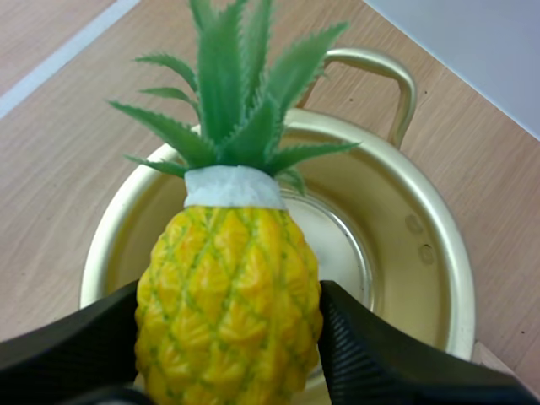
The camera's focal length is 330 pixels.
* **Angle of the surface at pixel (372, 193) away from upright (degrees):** 9°
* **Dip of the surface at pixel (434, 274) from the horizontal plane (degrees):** 82°
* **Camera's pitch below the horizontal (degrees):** 79°
